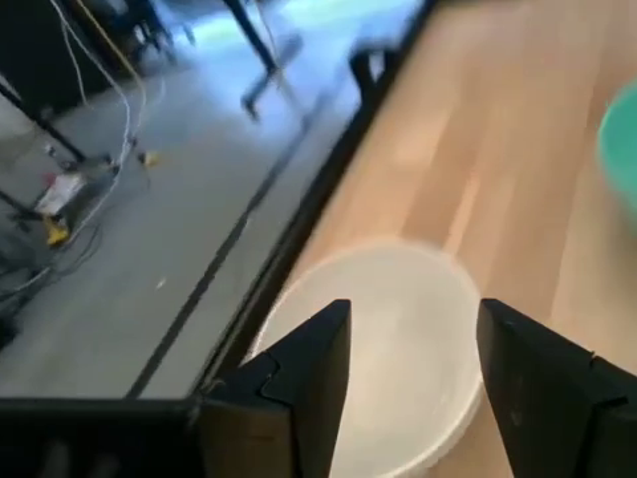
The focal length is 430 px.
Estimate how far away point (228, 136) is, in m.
2.67
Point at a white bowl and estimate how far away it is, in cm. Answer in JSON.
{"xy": [410, 291], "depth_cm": 30.4}
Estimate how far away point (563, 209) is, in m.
0.35
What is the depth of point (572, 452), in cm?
6.4
